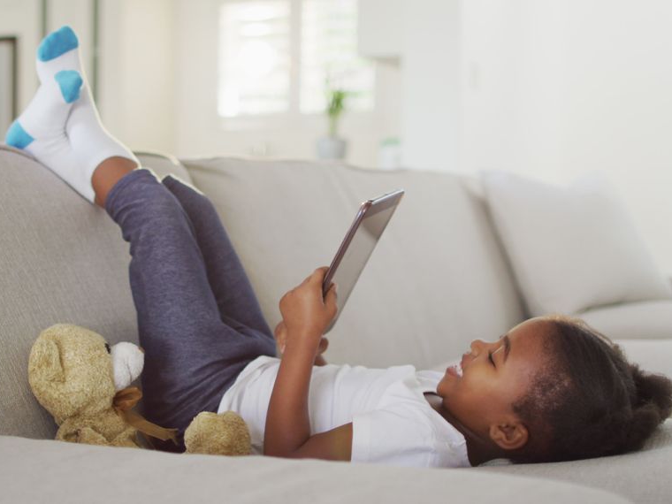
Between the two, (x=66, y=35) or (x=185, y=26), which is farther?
(x=185, y=26)

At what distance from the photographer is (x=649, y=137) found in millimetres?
4439

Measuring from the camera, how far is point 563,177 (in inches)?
180

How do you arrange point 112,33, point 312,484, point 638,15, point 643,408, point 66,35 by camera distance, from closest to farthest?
point 312,484
point 643,408
point 66,35
point 638,15
point 112,33

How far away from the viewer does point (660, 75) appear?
442 cm

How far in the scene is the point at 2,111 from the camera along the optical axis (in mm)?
5506

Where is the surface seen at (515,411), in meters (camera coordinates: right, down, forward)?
(0.21, 0.18, 0.97)

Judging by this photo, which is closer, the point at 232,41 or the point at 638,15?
the point at 638,15

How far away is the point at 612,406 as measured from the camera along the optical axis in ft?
3.05

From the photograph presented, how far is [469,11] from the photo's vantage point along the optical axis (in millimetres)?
3792

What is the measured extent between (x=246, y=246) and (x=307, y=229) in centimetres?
21

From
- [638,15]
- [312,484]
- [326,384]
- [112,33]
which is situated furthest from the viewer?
[112,33]

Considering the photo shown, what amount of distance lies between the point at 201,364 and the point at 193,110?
513 cm

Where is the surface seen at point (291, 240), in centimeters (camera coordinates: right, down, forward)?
(-9, -2, 164)

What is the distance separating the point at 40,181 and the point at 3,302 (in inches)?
10.2

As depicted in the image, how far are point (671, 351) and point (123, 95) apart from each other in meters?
4.52

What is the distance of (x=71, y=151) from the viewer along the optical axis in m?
1.27

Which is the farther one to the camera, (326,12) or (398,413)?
(326,12)

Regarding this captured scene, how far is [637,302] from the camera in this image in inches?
96.3

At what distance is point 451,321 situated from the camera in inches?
77.9

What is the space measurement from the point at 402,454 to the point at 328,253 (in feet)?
2.67

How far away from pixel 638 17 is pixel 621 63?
0.25 m

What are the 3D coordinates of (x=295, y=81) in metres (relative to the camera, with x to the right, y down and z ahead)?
(-0.27, -1.16, 5.71)
